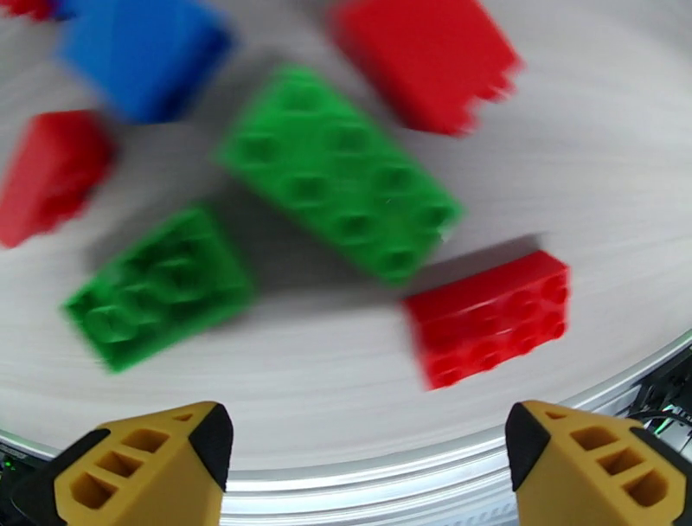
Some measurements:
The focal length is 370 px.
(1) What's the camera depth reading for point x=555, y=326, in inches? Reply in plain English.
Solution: Point x=555, y=326 has a depth from the camera of 4.8 inches.
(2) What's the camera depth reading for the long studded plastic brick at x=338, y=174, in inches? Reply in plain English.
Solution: The long studded plastic brick at x=338, y=174 has a depth from the camera of 3.6 inches.
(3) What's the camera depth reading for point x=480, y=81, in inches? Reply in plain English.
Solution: Point x=480, y=81 has a depth from the camera of 3.0 inches.
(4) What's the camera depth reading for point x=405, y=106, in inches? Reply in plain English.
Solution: Point x=405, y=106 has a depth from the camera of 3.5 inches.
